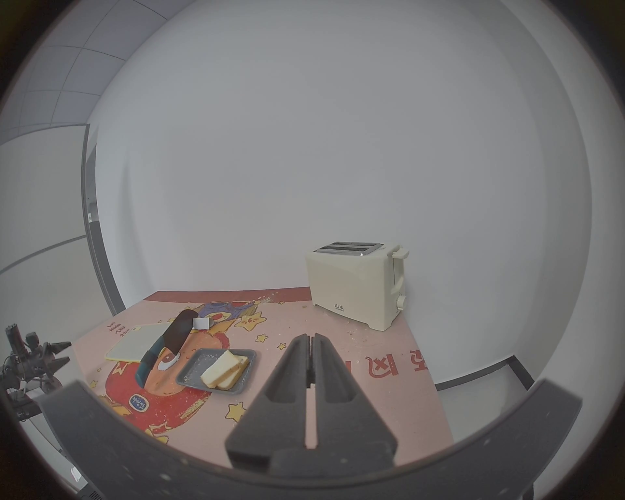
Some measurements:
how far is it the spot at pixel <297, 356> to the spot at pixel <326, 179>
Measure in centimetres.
Around 50.8 cm.
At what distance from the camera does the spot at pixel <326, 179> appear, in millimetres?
Around 500 mm.
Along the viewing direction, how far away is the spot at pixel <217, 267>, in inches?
Around 25.7 in.
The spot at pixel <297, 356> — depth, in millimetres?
Around 73 mm.
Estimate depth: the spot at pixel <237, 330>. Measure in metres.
Around 0.398 m.
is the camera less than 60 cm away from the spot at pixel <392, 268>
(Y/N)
Y.
